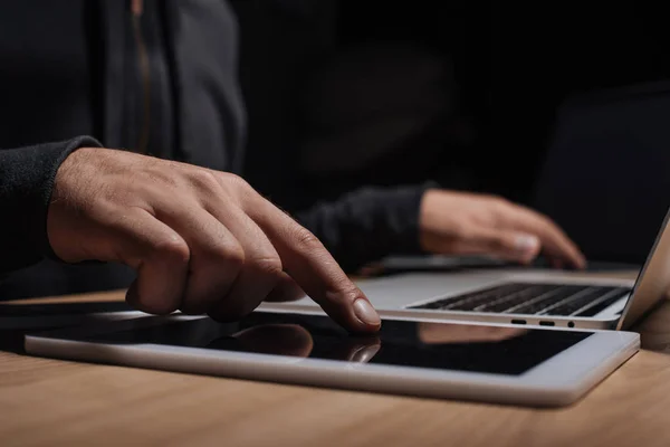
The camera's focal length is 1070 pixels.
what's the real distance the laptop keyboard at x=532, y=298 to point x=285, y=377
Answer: 10.0 in
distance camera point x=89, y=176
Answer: 19.8 in
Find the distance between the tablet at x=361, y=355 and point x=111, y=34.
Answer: 20.1 in
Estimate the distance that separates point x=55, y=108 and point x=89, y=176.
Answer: 13.8 in
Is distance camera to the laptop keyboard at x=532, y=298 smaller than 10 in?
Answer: no
